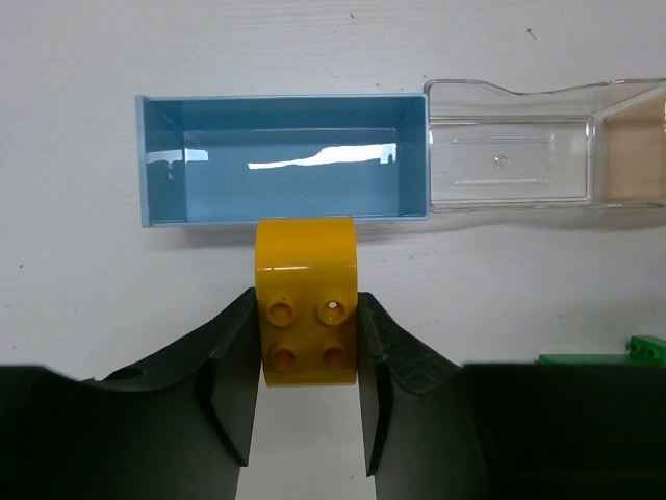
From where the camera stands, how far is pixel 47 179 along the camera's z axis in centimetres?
29.9

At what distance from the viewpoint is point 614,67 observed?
1.043 ft

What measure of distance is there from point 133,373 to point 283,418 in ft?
0.88

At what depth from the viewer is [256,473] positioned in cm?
32.1

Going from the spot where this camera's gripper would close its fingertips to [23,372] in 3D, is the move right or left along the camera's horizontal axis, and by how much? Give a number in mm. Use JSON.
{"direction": "left", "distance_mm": 22}

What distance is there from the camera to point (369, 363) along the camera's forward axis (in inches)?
3.92

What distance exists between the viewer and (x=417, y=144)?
256 millimetres

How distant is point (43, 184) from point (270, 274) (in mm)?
265

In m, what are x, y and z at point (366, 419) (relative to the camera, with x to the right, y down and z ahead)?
(0.011, 0.044, 0.109)

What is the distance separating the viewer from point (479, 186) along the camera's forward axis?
1.041ft

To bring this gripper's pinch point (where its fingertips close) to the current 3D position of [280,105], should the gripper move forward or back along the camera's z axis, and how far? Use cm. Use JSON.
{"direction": "forward", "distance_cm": 10.3}

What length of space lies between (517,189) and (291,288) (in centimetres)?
25.9

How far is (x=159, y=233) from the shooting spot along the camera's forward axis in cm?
30.6

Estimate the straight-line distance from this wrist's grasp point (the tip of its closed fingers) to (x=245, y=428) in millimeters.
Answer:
51

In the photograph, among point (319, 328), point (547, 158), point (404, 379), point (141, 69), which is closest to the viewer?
point (404, 379)

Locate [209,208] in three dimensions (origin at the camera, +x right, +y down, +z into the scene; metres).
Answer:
(-0.086, -0.034, 0.304)

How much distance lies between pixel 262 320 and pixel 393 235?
0.668ft

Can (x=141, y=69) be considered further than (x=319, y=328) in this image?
Yes

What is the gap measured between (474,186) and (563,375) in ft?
1.00

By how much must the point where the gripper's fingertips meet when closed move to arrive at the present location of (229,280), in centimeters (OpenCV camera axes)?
(-6.7, 0.4, 16.1)

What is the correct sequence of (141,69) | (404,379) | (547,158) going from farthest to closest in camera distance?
(547,158)
(141,69)
(404,379)

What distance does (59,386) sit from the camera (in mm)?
40

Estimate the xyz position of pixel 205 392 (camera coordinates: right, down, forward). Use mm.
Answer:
(-23, 27, 79)

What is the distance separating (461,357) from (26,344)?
1.101ft

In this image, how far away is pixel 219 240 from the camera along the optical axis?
0.31 meters

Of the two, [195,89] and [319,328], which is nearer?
[319,328]

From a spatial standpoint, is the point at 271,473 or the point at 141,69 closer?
the point at 141,69
